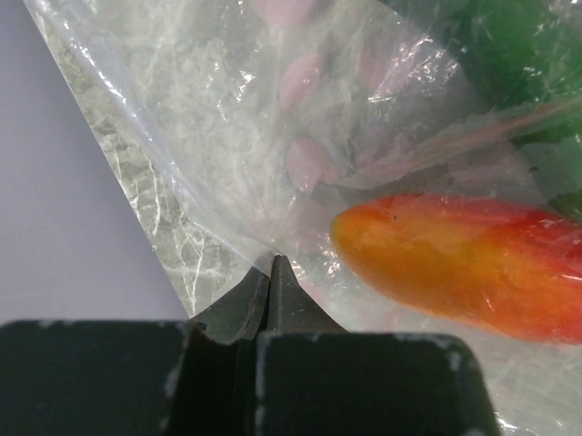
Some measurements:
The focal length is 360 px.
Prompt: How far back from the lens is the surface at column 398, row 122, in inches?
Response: 5.8 inches

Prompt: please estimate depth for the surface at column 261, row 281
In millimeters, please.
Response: 111 millimeters

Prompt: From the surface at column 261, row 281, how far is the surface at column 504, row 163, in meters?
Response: 0.109 meters

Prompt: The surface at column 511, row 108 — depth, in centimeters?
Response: 13.1 centimeters

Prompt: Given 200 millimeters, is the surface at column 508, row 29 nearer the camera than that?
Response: yep

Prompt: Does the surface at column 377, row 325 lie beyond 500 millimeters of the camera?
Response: nope

